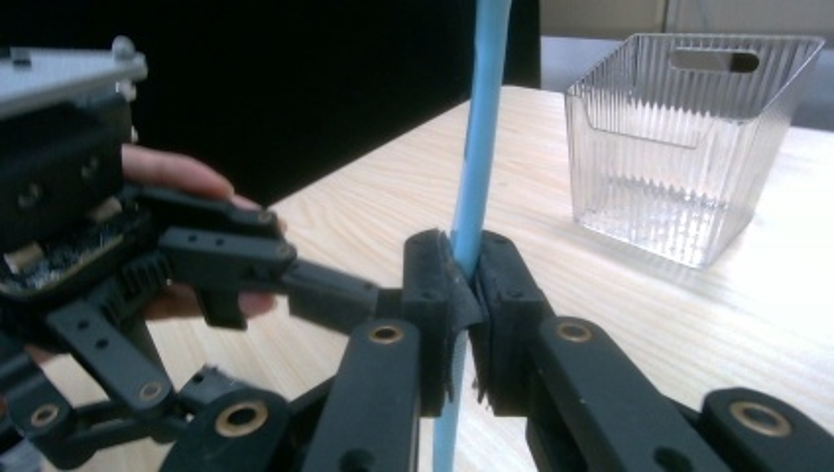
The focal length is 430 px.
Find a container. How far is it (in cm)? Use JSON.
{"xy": [681, 107], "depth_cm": 30.5}
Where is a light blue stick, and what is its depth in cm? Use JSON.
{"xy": [484, 97], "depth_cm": 7.3}
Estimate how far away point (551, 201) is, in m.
0.36
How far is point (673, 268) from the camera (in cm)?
27.8
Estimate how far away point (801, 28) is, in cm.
117.2
